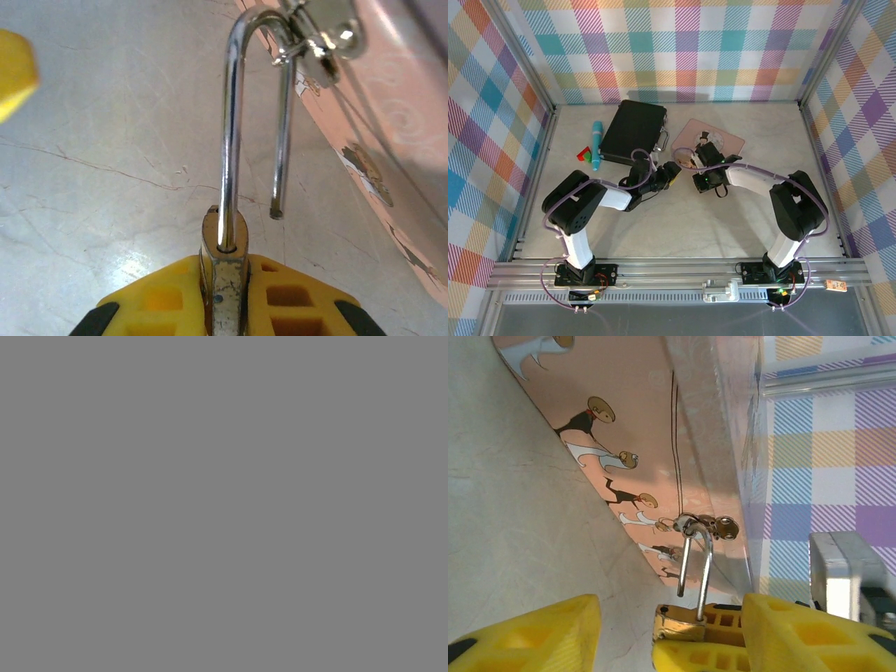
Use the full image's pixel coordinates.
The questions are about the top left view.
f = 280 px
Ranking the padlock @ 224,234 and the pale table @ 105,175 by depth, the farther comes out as the pale table.
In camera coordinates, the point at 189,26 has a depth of 12 cm.
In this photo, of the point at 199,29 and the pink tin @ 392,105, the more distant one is the point at 199,29.
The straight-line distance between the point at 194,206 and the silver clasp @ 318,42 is 9 cm.
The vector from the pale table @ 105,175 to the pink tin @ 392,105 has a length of 12 cm.
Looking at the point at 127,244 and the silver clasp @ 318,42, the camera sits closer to the silver clasp @ 318,42.
